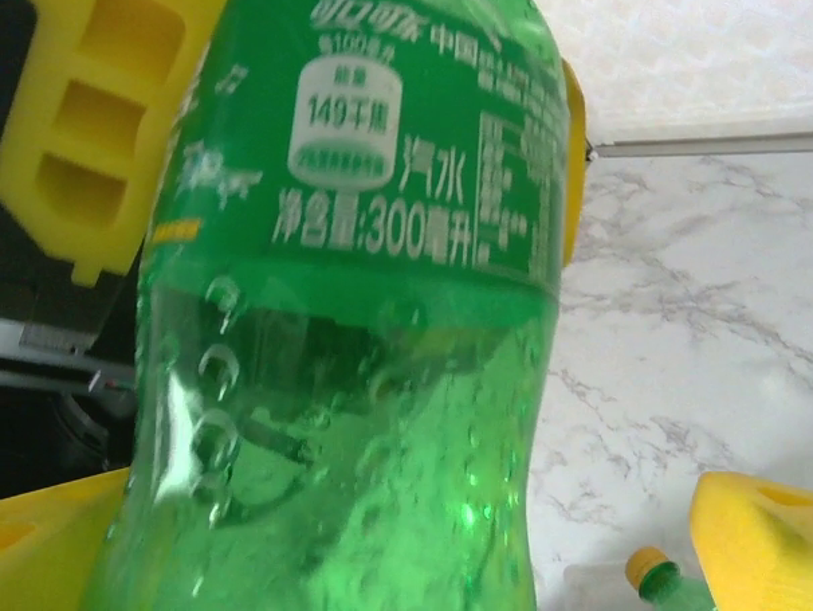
Input: Which side of the label at (431, 130), left or right from the camera's view, can a gripper come in from sideways with no risk of bumping the green bottle at (654, 576)?
A: left
B: right
Output: A: left
Input: Looking from the camera, should the label 'the label at (431, 130) is on the left of the green bottle at (654, 576)' be rejected?
A: yes
B: no
Output: B: no
Input: After exchanging the positions of the green bottle at (654, 576) and the label at (431, 130), would the camera see the label at (431, 130) as the nearer of the two?
A: no
B: yes
Output: A: no
